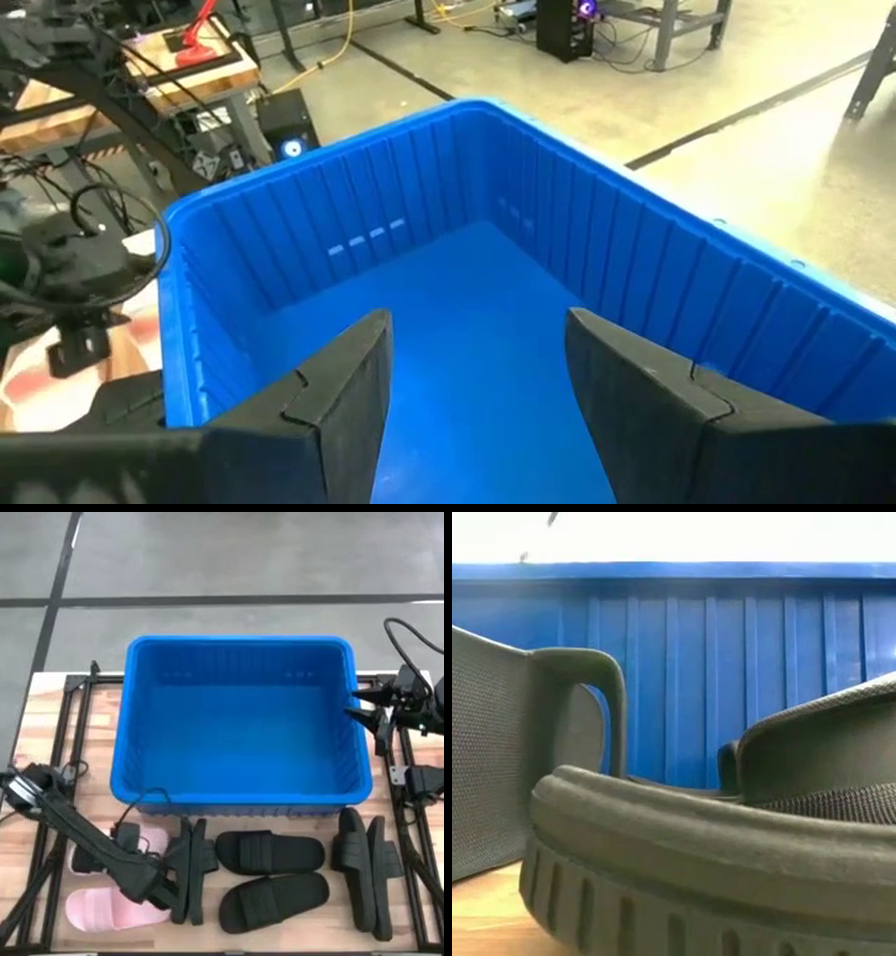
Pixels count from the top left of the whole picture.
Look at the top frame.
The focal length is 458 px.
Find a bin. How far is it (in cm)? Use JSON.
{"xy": [462, 266], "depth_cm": 67.2}
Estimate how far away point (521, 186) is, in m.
0.620
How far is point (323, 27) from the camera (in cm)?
533.3
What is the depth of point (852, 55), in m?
3.243
